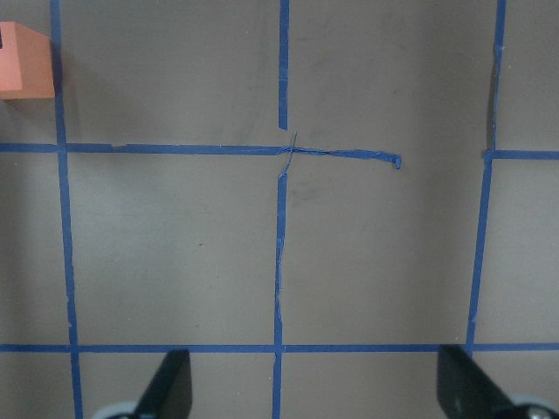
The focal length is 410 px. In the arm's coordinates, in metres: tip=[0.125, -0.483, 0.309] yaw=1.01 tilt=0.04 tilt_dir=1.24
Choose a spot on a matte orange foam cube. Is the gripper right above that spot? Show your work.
Matte orange foam cube: pixel (26, 61)
Spot straight below the gripper: (282, 235)
Gap right in the picture ~ -0.243 m
Gap up in the picture ~ 0.186 m
Picture right, in the arm's axes = (cos(yaw), sin(yaw)) = (cos(1.01), sin(1.01)) = (0.532, 0.847)
Picture up, in the arm's axes = (-sin(yaw), cos(yaw)) = (-0.847, 0.532)
Move = gap right * picture right + gap up * picture up = -0.243 * (0.532, 0.847) + 0.186 * (-0.847, 0.532) = (-0.287, -0.107) m
Target = tip + move = (0.125, -0.483) + (-0.287, -0.107) = (-0.162, -0.590) m
Length of the move = sqrt((-0.287)**2 + (-0.107)**2) = 0.306 m
Lined up (within 0.02 m)? 0.306 >= 0.02, so no
